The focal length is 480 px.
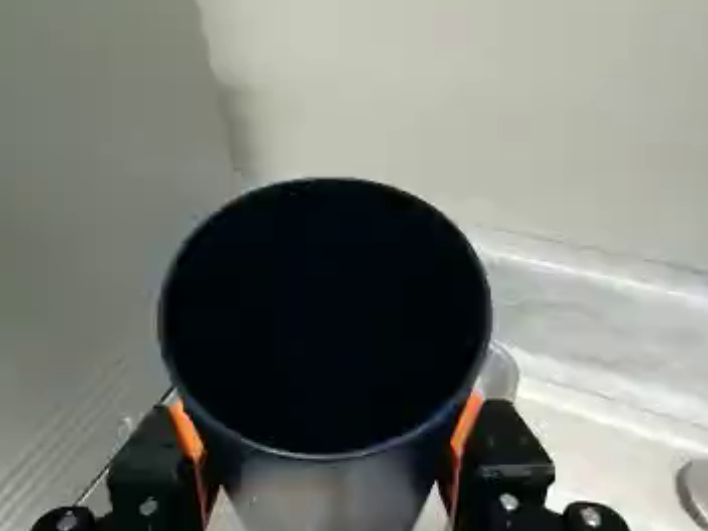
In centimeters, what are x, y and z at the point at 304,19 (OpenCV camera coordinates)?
(-3.6, -17.1, 34.6)

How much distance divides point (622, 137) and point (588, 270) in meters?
0.092

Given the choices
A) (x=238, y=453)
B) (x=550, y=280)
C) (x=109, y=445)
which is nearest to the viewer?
(x=238, y=453)

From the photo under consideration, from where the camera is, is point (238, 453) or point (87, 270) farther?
point (87, 270)

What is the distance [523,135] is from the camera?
337 mm

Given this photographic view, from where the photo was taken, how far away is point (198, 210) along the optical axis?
0.334 metres

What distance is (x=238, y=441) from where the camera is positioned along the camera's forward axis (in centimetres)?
8.9

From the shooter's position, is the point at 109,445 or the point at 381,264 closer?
the point at 381,264

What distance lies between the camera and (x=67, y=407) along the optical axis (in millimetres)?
264

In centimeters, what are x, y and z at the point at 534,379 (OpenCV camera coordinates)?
(14.4, 9.3, 39.3)

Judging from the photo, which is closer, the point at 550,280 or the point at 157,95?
the point at 157,95

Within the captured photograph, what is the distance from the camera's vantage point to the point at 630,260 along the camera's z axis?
354mm

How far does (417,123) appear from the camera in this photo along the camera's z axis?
0.361m

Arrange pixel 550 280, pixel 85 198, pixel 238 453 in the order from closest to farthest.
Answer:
pixel 238 453 < pixel 85 198 < pixel 550 280

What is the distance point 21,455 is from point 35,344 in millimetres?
62

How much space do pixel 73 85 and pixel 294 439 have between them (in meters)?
0.196

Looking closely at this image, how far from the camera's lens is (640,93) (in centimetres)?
29.6

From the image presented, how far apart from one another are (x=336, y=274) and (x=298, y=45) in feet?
0.897

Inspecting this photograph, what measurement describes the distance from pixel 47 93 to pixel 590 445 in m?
0.395

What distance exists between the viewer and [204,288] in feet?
0.403

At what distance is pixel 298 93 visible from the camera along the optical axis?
1.257 feet

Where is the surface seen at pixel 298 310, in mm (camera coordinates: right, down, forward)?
(-18, 15, 148)

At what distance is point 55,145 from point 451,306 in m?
0.207
